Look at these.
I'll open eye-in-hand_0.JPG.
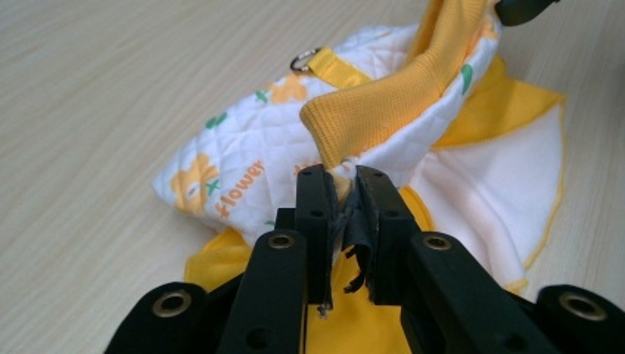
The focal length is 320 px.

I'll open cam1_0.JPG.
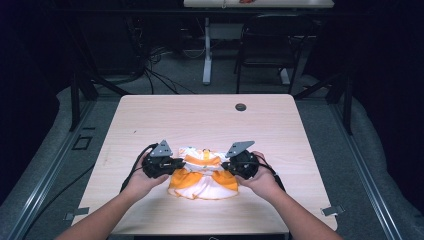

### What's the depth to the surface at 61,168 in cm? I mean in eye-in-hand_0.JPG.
20.2 centimeters

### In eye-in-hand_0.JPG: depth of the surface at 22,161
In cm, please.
20.4 centimeters

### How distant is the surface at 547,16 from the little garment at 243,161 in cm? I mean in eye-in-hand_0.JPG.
31.1 centimeters

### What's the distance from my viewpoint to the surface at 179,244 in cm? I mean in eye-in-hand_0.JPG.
17.8 centimeters

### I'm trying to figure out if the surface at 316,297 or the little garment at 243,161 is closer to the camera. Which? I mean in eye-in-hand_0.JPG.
The surface at 316,297

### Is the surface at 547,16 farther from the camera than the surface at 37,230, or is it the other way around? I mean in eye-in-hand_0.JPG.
The surface at 547,16

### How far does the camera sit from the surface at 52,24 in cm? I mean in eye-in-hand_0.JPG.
27.9 centimeters

